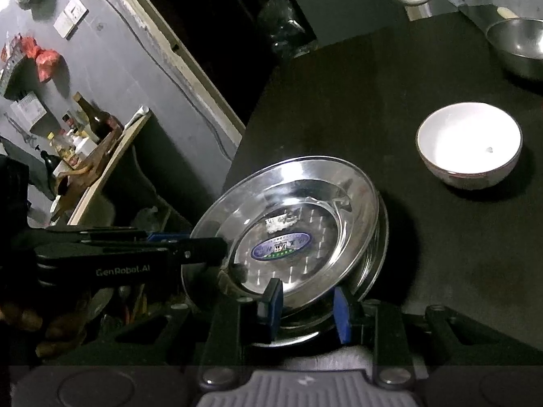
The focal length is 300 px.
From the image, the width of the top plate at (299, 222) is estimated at 4.6 inches.
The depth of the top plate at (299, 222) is 8.3 inches.
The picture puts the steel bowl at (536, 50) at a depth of 9.1 inches.
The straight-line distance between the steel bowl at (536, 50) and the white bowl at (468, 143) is 7.2 inches.
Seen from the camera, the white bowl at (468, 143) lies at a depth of 8.7 inches.
